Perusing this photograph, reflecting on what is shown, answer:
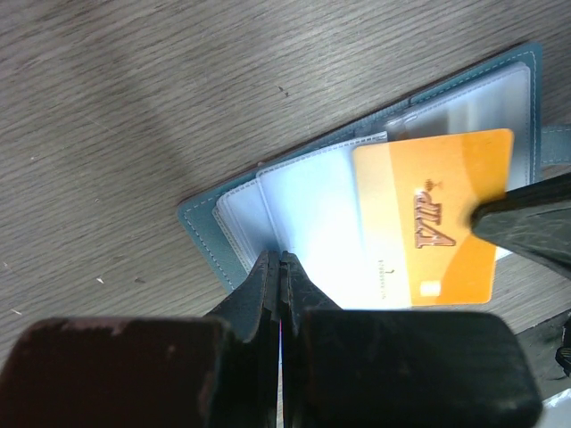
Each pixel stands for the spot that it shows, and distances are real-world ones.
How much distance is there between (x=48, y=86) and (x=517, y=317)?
11.02 inches

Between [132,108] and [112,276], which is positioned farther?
[112,276]

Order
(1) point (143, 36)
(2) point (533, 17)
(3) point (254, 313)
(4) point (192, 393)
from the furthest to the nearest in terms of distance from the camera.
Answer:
(2) point (533, 17), (1) point (143, 36), (3) point (254, 313), (4) point (192, 393)

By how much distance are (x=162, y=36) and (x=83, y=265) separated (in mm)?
91

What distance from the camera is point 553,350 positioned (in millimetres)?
264

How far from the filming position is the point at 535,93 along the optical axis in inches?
5.89

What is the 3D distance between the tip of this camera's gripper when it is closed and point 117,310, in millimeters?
74

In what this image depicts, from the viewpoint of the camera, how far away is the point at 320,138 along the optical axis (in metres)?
0.137

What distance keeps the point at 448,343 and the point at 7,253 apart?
0.494ft

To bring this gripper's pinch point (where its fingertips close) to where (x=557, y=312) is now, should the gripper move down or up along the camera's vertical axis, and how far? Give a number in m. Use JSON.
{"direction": "down", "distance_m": 0.049}

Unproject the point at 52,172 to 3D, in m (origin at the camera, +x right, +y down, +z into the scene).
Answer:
(-0.080, -0.015, 0.118)

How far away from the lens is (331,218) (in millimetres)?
146

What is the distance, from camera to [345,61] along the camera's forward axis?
0.126 meters

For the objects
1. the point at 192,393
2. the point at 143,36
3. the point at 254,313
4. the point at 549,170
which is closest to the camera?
the point at 192,393

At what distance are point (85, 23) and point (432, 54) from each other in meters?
0.119

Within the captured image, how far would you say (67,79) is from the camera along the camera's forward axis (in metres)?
0.107

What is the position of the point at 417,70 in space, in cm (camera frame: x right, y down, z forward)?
(5.1, -5.6, 13.4)

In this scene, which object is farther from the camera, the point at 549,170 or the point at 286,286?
the point at 549,170

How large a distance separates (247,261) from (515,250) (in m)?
0.107

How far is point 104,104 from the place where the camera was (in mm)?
113

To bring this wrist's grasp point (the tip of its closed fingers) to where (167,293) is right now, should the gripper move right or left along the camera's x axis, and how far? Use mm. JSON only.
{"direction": "left", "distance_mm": 49}

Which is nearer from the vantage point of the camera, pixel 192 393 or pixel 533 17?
pixel 192 393

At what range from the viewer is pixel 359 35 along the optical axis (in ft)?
0.401

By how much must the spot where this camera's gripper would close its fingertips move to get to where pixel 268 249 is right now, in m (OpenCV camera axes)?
(-0.004, -0.004, 0.001)

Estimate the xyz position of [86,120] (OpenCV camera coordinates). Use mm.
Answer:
(-65, -31, 113)

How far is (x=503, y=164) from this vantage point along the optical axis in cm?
12.5
